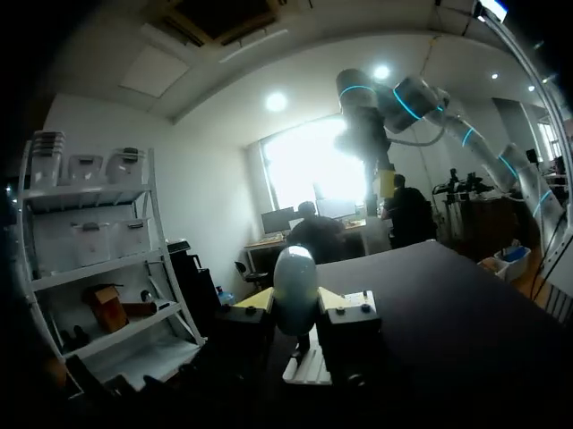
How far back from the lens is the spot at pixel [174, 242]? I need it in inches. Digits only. 58.2
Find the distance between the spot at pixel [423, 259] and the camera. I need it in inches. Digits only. 21.0
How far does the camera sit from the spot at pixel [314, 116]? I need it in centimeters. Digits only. 278.3
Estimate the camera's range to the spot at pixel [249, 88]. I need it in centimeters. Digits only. 175.1
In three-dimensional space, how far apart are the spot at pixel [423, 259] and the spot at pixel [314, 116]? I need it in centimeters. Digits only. 290.5
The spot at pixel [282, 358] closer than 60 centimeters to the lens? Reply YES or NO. YES.
